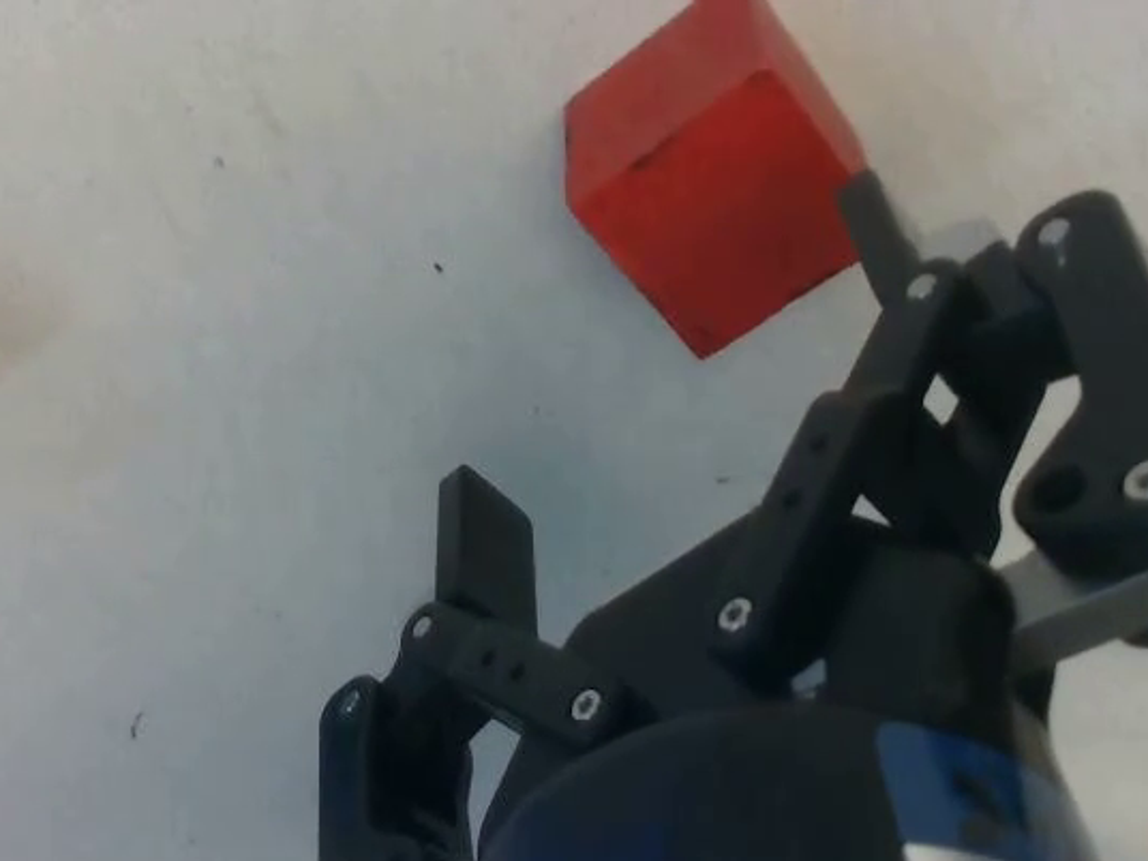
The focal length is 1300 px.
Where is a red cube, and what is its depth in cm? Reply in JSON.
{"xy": [710, 144], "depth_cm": 25.4}
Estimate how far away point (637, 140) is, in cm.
26.2
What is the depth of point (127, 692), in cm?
44.5
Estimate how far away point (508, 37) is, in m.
0.293
